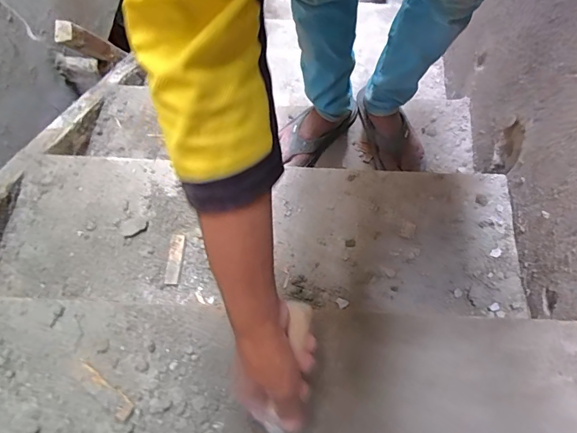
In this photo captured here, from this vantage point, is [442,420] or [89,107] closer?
[442,420]

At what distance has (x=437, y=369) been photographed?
18.39 inches

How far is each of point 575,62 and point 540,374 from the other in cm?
41.2

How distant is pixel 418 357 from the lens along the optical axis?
0.474 meters

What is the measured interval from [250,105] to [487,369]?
0.407 metres

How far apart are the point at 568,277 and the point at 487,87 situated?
18.57 inches

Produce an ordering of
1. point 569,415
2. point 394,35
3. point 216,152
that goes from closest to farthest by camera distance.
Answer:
1. point 216,152
2. point 569,415
3. point 394,35

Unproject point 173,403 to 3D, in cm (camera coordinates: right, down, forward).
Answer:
(-12.9, 21.2, 47.0)

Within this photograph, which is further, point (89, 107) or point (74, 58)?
point (74, 58)

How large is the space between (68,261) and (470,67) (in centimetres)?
92.4

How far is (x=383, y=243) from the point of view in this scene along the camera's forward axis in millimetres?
679

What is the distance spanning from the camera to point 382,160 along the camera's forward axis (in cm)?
85.7

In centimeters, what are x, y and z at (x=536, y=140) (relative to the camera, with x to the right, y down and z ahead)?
(39.1, -12.0, 61.1)

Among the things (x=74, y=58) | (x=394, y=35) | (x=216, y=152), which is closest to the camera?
(x=216, y=152)

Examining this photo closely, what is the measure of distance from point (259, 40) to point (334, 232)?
1.475 ft

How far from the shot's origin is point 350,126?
3.031 feet

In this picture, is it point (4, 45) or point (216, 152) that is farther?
point (4, 45)

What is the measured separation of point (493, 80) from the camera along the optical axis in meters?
0.791

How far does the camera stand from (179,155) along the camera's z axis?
0.288 meters

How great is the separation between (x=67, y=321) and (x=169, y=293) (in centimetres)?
17.5

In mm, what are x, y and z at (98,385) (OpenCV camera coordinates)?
(-212, 190, 476)

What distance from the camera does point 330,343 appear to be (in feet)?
1.578

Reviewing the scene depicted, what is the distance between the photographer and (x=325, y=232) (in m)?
0.695
